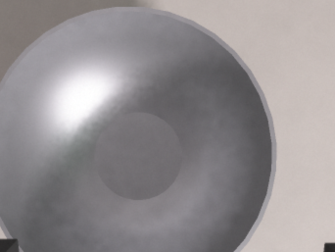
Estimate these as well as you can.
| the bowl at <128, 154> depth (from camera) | 275 millimeters |
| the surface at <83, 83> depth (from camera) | 260 millimeters |
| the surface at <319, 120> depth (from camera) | 283 millimeters |
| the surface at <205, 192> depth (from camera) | 259 millimeters |
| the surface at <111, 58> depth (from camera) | 254 millimeters |
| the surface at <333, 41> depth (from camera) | 290 millimeters |
